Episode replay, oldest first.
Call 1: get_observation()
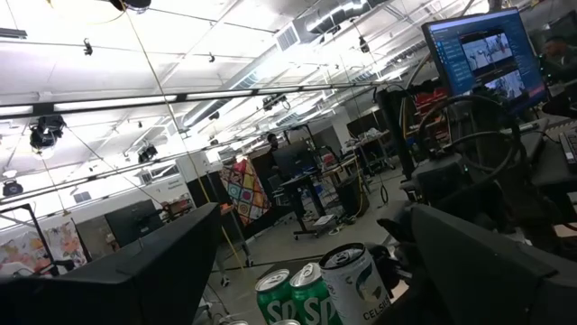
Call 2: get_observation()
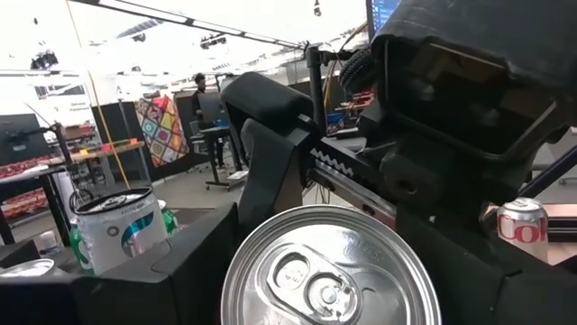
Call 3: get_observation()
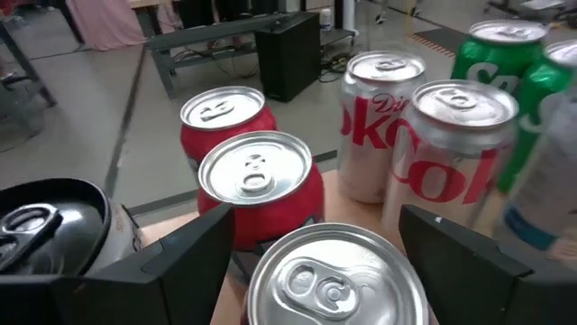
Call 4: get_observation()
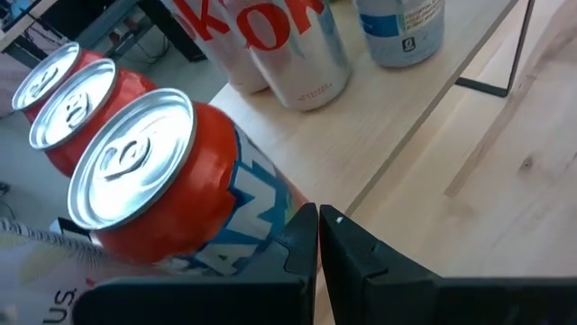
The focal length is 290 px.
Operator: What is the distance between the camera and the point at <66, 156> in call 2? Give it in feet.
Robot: 9.2
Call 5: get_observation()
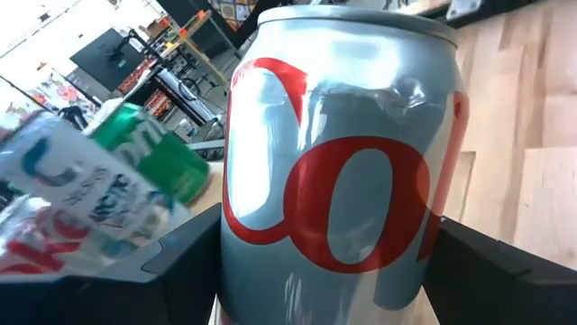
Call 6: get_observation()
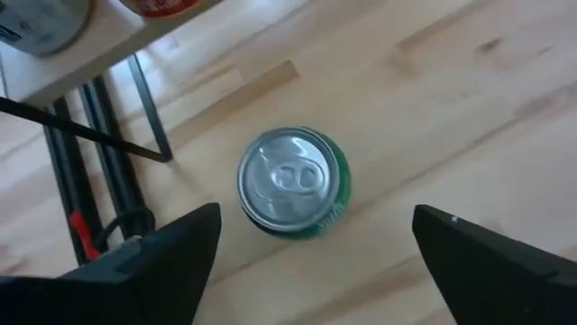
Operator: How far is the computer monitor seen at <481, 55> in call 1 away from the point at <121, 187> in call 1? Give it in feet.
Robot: 16.5
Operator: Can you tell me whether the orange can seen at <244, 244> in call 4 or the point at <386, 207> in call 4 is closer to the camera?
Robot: orange can seen at <244, 244> in call 4
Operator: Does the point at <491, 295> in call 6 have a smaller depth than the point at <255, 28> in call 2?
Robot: yep
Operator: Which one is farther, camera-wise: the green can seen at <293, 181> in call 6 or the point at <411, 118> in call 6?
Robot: point at <411, 118> in call 6
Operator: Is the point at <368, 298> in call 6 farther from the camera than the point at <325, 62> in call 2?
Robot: nope
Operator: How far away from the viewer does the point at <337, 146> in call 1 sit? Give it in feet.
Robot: 17.8
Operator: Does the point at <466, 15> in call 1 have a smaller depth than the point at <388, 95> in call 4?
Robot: nope
